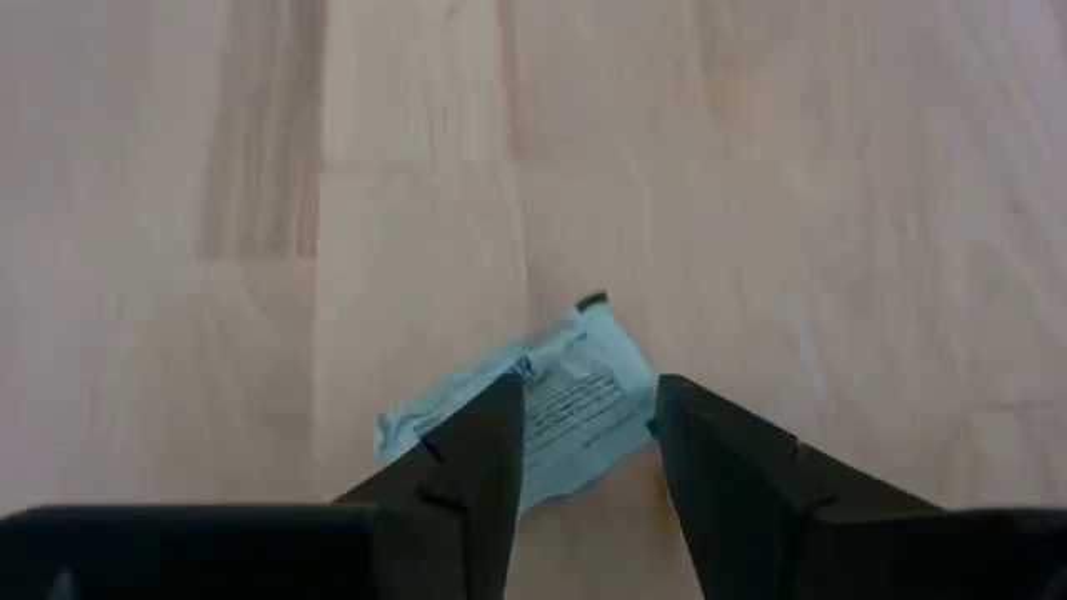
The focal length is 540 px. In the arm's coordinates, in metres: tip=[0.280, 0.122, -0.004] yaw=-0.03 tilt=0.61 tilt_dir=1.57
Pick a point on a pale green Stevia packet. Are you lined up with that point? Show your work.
Pale green Stevia packet: at (537, 405)
Where the gripper would land, going straight down: (586, 395)
Gap right in the picture ~ -0.010 m
Gap up in the picture ~ -0.002 m
Picture right, in the arm's axes = (cos(yaw), sin(yaw)) = (cos(-0.03), sin(-0.03)) = (1.000, -0.030)
Picture up, in the arm's axes = (-sin(yaw), cos(yaw)) = (0.030, 1.000)
Move = gap right * picture right + gap up * picture up = -0.010 * (1.000, -0.030) + (-0.002) * (0.030, 1.000) = (-0.010, -0.002) m
New position = tip + move = (0.280, 0.122) + (-0.010, -0.002) = (0.270, 0.120) m
Length of the move = sqrt((-0.010)**2 + (-0.002)**2) = 0.010 m
Lined up (within 0.02 m)? 0.010 < 0.02, so yes
